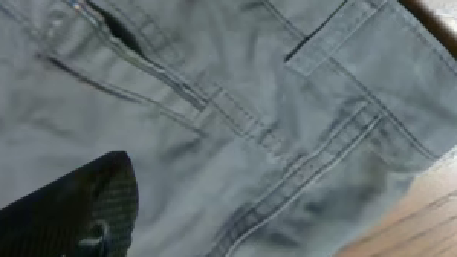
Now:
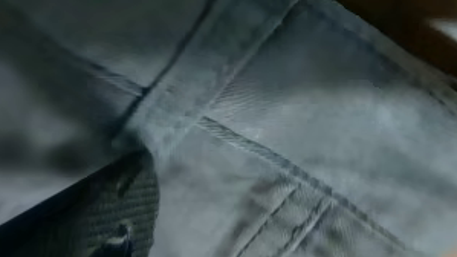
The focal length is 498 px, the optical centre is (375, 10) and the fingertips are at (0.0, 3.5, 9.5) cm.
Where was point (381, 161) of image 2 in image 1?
[413, 93]
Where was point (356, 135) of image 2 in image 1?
[402, 78]
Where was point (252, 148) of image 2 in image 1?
[349, 78]
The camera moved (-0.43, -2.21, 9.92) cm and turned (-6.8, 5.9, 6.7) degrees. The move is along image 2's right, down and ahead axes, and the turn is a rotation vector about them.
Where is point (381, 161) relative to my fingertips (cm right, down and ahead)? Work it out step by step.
In image 1: (413, 93)
Lens distortion: small
Without the rotation = (413, 93) rotated by (6.8, -5.9, -6.7) degrees = (367, 31)
Shift in y = 31 - 161 = -130 px
Pixels from centre = 31 - 10 = 21 px
Depth = (focal length * move down - pixels from centre * move ahead) / shift = (498 * (-2.21) - 21 * 9.92) / (-130) = (-1100.58 - 208.32) / (-130) = -1308.9 / (-130) = 10.1 cm
Right of the camera = (x - centre x) * depth / focal length = (381 - 375) * 10.1 / 498 = 0.1 cm
Down from the camera = (y - centre y) * depth / focal length = (161 - 10) * 10.1 / 498 = 3.1 cm
Offset = (right, down, depth) - fingertips = (0.1, 3.1, 10.1) - (0.0, 3.5, 9.5) = (0.1, -0.4, 0.6) cm
Between the fingers? maybe
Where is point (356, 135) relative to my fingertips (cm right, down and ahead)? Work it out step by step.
In image 1: (402, 78)
Lens distortion: small
Without the rotation = (402, 78) rotated by (6.8, -5.9, -6.7) degrees = (355, 18)
Shift in y = 18 - 135 = -117 px
Pixels from centre = 18 - 10 = 8 px
Depth = (focal length * move down - pixels from centre * move ahead) / shift = (498 * (-2.21) - 8 * 9.92) / (-117) = (-1100.58 - 79.36) / (-117) = -1179.94 / (-117) = 10.1 cm
Right of the camera = (x - centre x) * depth / focal length = (356 - 375) * 10.1 / 498 = -0.4 cm
Down from the camera = (y - centre y) * depth / focal length = (135 - 10) * 10.1 / 498 = 2.5 cm
Offset = (right, down, depth) - fingertips = (-0.4, 2.5, 10.1) - (0.0, 3.5, 9.5) = (-0.4, -1.0, 0.6) cm
Between the fingers? maybe
